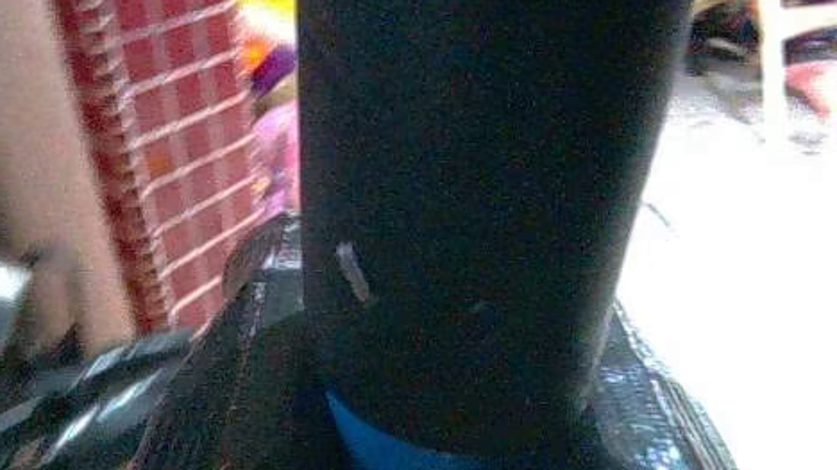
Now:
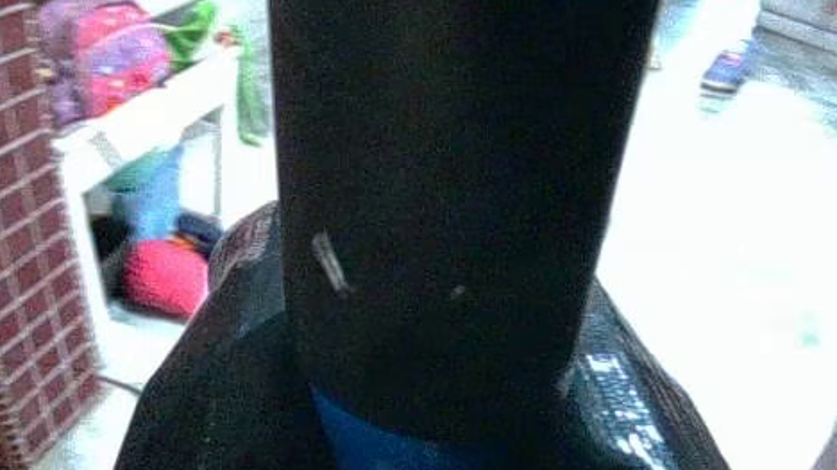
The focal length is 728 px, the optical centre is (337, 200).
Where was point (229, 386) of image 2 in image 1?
on the gripper
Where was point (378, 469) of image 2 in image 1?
on the gripper
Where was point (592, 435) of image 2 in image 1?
on the gripper
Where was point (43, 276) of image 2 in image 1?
hidden
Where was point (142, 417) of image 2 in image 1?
on the gripper
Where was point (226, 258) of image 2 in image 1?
on the gripper
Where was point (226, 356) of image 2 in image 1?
on the gripper
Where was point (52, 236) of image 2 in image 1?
hidden
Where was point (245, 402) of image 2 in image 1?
on the gripper
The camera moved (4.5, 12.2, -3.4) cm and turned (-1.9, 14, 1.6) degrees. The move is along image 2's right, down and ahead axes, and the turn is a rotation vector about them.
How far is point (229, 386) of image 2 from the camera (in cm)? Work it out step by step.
In image 1: it moves with the camera, so can't triangulate
Depth ≈ 5.9 cm
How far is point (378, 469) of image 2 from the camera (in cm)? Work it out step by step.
In image 1: it moves with the camera, so can't triangulate
Depth ≈ 6.2 cm
